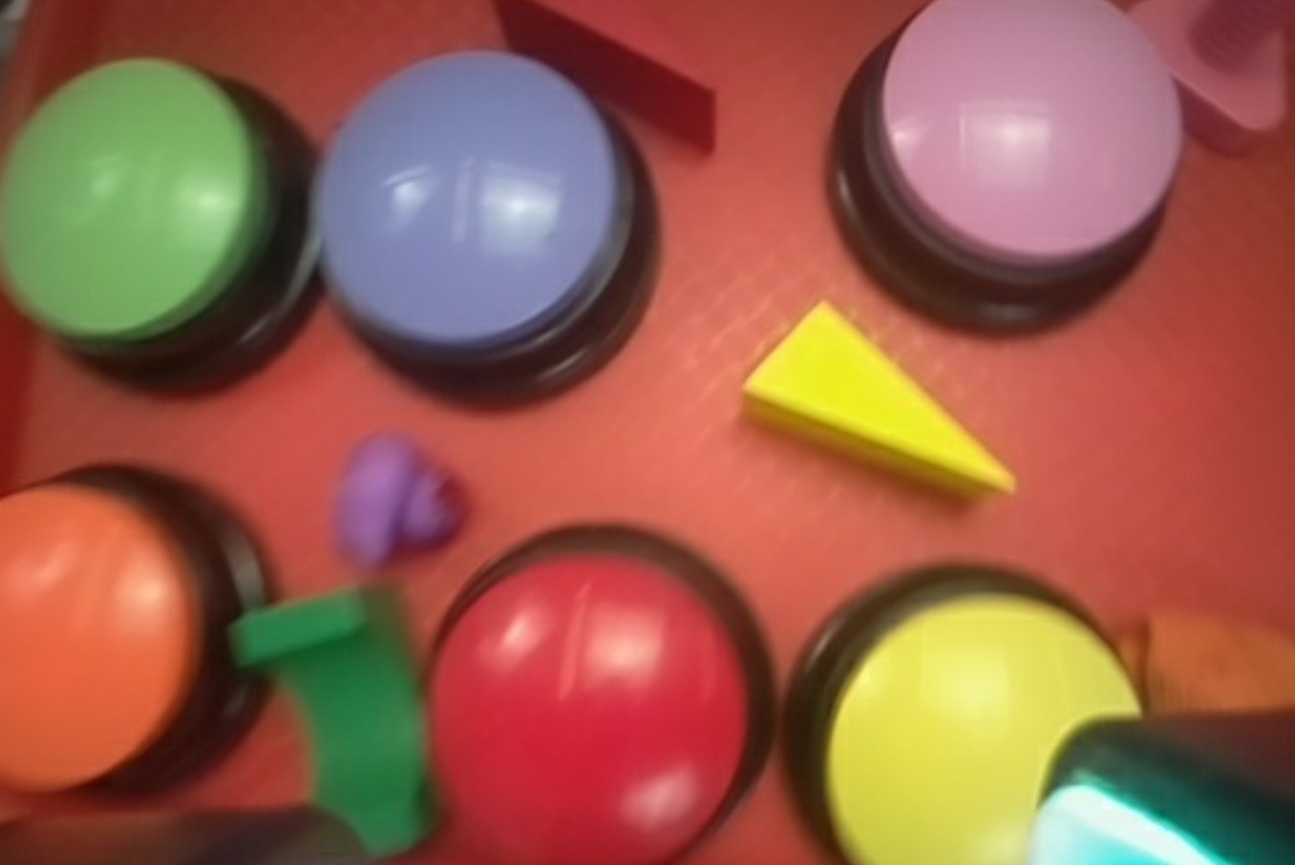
Q1. Quick check: is the pink button @ (1029, 117) less than 0.13 m wide? Write 1 for yes and 0 for no.
A1. 1

Q2. what sideways direction should the wedge move in to be centred in the image horizontally?
A2. Left.

Q3. Up or down: where is the yellow button @ (976, 760) in the image relative to the wedge?
A3. Down.

